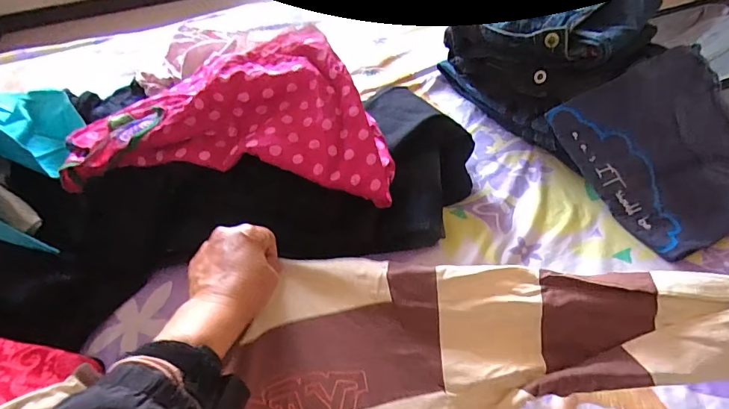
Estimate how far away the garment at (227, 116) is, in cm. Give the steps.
Edge pixels: (67, 141), (392, 158)
Actual span ≈ 43.1 cm
Span in the image = √((392 − 67)² + (158 − 141)²) = 325 px
Focal length ≈ 440 px
Distance from the camera = focal length × actual span / span in the image = 440 × 43.1 / 325 = 58.4 cm
